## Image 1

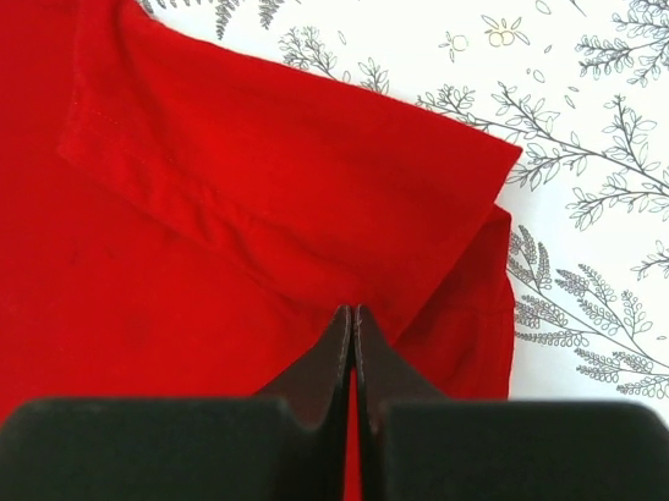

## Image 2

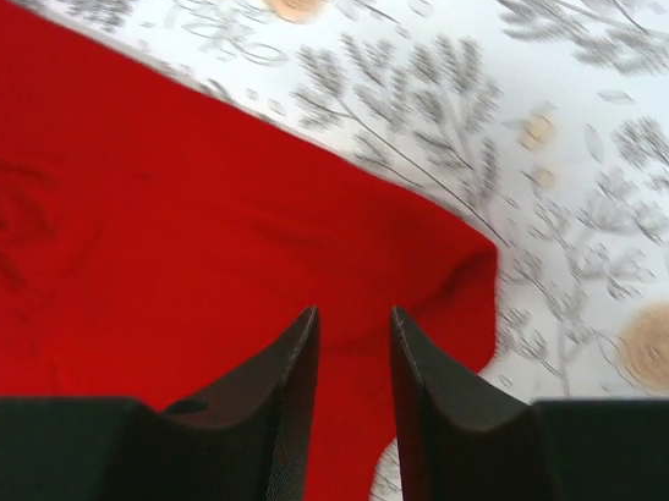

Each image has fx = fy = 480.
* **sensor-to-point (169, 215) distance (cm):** 23.9
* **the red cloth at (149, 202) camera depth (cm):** 24.1
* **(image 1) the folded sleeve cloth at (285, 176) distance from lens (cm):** 18.3
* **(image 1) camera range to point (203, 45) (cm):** 17.7
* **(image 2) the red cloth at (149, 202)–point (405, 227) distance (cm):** 12.6
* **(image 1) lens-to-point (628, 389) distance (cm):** 16.9
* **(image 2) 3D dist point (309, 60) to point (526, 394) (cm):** 17.9
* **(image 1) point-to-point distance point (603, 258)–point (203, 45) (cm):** 16.4
